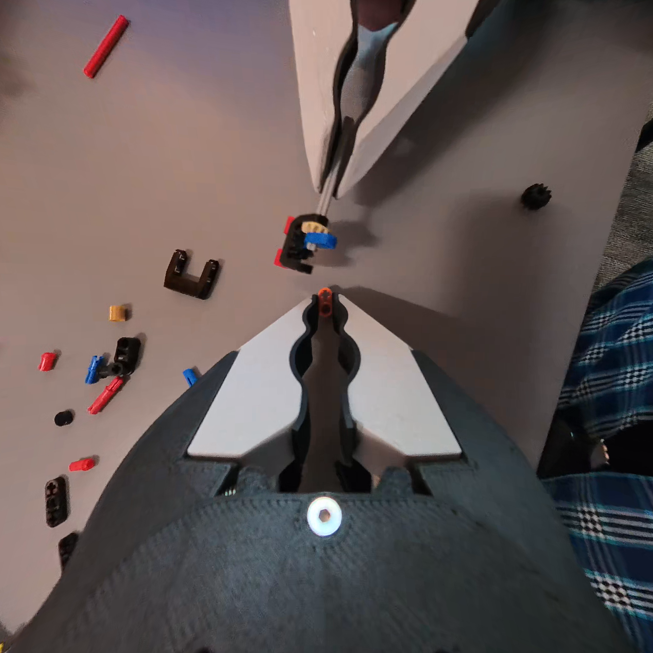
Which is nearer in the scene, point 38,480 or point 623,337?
point 623,337

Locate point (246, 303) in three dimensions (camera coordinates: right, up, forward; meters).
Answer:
(-0.045, 0.013, 0.156)

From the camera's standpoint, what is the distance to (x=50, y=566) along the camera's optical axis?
0.142m

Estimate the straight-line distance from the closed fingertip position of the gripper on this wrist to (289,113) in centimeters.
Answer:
12.1

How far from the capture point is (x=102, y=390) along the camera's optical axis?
0.504 ft

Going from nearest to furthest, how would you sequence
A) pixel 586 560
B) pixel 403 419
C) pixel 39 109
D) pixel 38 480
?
pixel 403 419
pixel 586 560
pixel 38 480
pixel 39 109

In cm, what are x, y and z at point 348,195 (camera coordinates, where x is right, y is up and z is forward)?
(1.3, 7.7, 16.1)

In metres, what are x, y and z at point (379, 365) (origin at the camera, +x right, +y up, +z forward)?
(0.017, -0.012, 0.088)

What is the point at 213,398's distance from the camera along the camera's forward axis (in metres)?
0.077

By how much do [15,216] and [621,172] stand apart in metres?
0.360

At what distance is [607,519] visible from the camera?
0.093 metres

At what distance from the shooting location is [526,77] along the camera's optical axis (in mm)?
164

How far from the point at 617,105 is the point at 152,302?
293 mm

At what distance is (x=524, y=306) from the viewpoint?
14.7 centimetres

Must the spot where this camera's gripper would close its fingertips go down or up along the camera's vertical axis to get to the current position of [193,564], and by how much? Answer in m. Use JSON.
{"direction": "down", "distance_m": 0.053}

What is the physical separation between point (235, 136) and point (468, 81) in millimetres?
146

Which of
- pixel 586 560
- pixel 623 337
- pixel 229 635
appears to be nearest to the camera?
pixel 229 635

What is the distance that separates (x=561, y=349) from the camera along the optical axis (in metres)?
0.143

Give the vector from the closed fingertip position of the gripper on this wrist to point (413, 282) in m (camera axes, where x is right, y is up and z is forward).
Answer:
(0.048, 0.009, 0.001)

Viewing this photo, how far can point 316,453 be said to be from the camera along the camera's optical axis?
143mm

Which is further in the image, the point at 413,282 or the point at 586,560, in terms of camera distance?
the point at 413,282

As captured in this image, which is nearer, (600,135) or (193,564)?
(193,564)

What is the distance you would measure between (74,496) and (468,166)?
28.5cm

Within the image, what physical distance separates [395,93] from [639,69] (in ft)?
0.614

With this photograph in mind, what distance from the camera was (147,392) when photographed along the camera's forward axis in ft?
0.499

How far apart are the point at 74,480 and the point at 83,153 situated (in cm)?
19.5

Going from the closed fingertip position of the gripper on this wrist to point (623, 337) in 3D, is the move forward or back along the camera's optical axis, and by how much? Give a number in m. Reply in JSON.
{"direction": "back", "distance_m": 0.030}
